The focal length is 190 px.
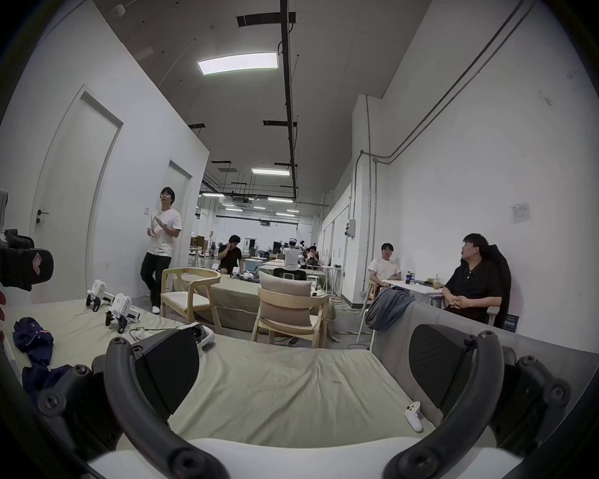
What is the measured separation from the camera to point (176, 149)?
2.626 m

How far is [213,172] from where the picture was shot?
30.381 feet

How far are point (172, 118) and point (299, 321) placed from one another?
3506mm

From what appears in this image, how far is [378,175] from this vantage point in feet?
12.215

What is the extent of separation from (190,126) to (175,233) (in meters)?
6.152

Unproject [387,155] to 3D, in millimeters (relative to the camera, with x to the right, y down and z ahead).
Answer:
(2019, -1939, 3722)

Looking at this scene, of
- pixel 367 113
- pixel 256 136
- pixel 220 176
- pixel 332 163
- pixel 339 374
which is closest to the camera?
pixel 339 374

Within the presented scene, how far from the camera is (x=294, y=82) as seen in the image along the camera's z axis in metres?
3.785

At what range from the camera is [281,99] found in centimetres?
447.5

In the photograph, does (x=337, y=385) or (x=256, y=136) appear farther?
(x=256, y=136)

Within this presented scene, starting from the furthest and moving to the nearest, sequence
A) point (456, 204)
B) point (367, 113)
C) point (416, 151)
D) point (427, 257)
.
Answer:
1. point (367, 113)
2. point (416, 151)
3. point (427, 257)
4. point (456, 204)

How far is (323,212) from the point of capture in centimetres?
825.6

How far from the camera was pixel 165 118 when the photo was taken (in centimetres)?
205.8

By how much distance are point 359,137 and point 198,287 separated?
471.2 centimetres

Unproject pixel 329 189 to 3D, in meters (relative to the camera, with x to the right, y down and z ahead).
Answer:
(1.411, -2.403, 8.650)

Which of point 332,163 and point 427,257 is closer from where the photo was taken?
point 427,257

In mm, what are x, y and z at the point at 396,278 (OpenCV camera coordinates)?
(1631, 662, 2850)

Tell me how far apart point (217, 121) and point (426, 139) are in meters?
6.478

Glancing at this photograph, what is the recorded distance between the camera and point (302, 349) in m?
0.936

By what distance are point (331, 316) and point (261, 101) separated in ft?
19.219

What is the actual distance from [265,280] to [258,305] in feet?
2.601

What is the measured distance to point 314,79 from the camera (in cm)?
363.6

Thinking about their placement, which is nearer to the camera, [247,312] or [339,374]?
[339,374]
